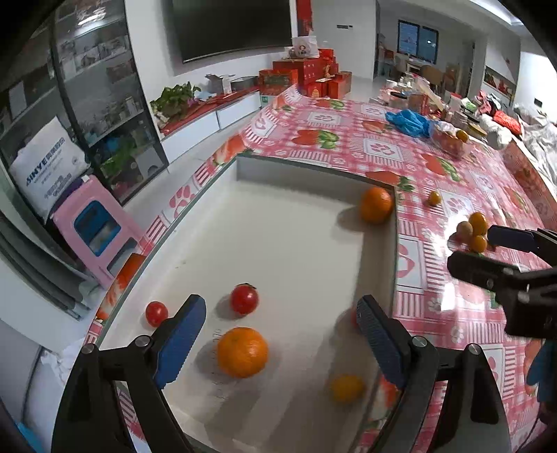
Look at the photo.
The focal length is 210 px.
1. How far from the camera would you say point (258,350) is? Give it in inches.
5.0 inches
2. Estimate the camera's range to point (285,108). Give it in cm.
46.3 centimetres
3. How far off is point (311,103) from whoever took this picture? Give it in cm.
51.4 centimetres
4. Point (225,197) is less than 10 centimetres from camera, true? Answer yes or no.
no
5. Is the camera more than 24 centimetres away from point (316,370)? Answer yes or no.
no
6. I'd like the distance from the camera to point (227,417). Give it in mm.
116 millimetres
